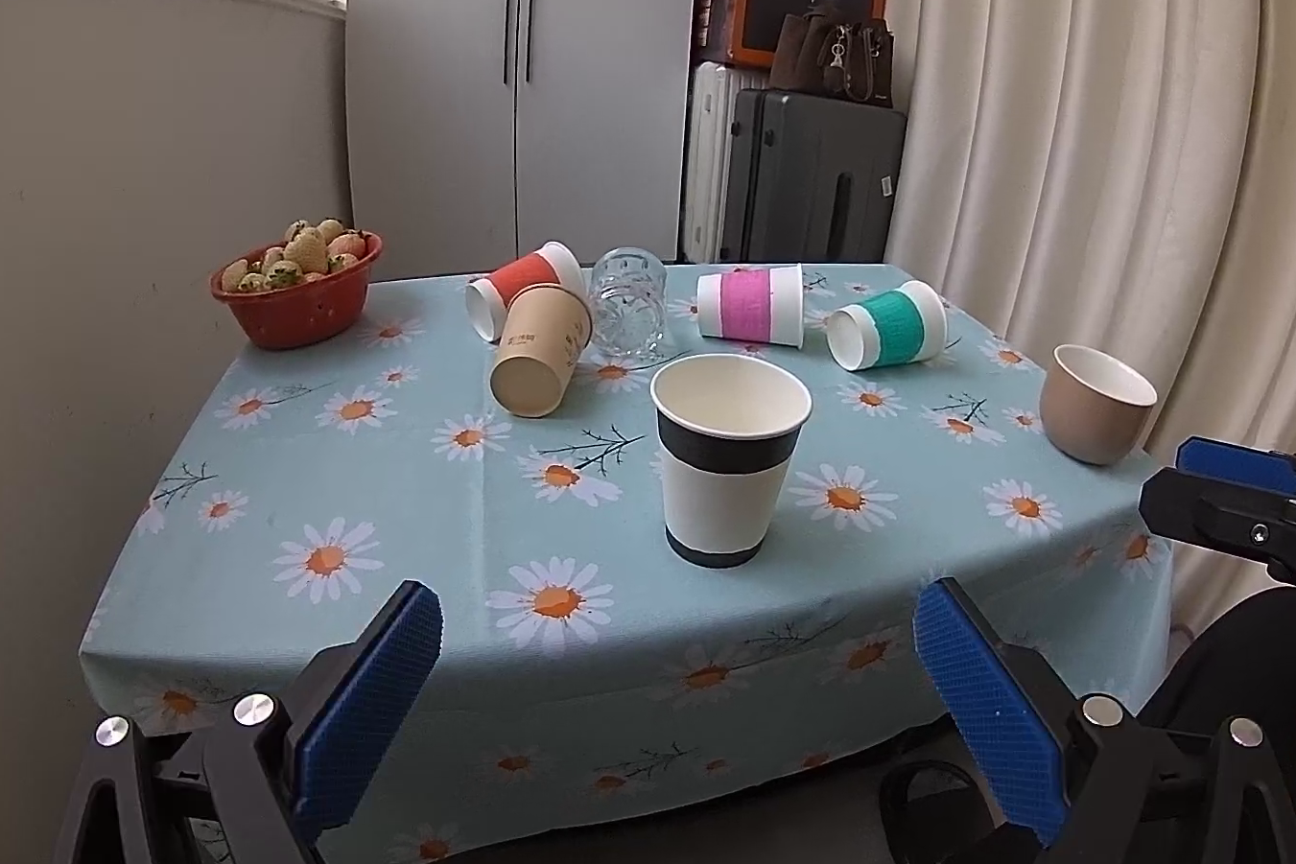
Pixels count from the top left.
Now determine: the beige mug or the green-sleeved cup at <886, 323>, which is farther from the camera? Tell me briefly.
The green-sleeved cup is more distant.
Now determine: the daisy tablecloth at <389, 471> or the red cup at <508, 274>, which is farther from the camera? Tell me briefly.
The red cup, I'd say.
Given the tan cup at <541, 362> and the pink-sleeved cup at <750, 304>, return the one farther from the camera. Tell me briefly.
The pink-sleeved cup, by depth.
